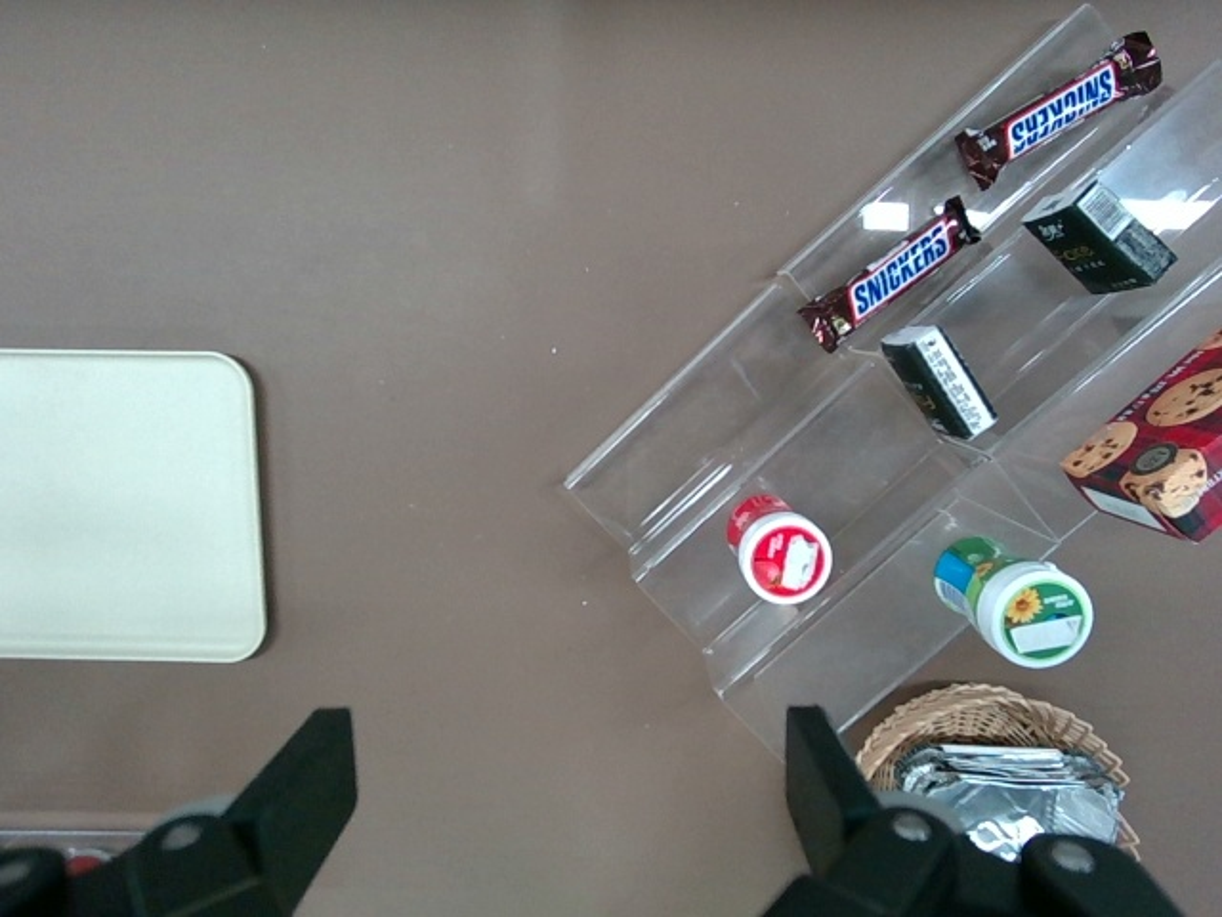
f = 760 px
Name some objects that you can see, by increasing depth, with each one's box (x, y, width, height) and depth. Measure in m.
1. green white round container: [934, 537, 160, 132], 0.379 m
2. red white round container: [727, 495, 105, 109], 0.407 m
3. chocolate bar: [880, 327, 117, 112], 0.436 m
4. chocolate bar: [798, 197, 182, 155], 0.509 m
5. clear plastic organizer: [565, 8, 657, 745], 0.598 m
6. wicker basket: [857, 684, 283, 176], 0.613 m

